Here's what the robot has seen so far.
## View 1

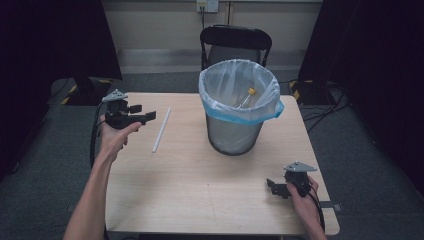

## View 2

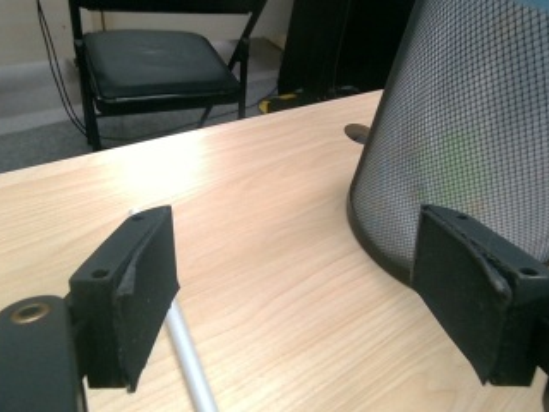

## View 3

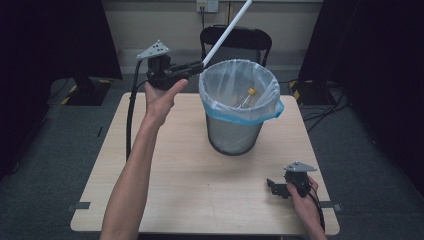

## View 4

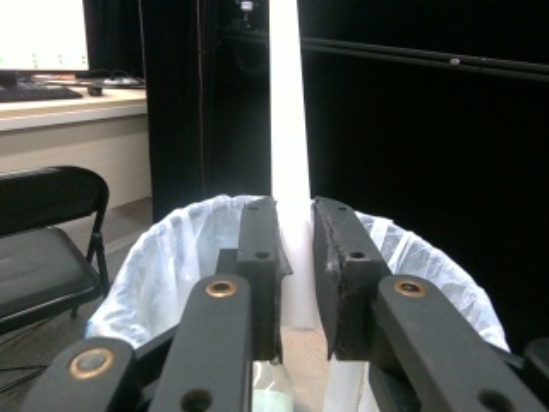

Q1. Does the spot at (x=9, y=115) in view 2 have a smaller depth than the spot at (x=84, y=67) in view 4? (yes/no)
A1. yes

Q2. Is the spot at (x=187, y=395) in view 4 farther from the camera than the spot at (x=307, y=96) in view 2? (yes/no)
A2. no

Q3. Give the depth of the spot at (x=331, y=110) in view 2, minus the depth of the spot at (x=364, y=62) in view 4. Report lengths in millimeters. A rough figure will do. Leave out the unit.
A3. -656

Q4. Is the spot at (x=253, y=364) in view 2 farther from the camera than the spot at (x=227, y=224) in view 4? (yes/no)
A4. no

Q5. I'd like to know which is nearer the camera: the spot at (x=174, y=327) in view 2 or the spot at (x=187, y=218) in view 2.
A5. spot at (x=174, y=327) in view 2

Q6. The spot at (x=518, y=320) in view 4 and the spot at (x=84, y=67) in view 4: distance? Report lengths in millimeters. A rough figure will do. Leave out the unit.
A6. 1965

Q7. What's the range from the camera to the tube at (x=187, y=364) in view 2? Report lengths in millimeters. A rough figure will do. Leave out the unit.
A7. 247

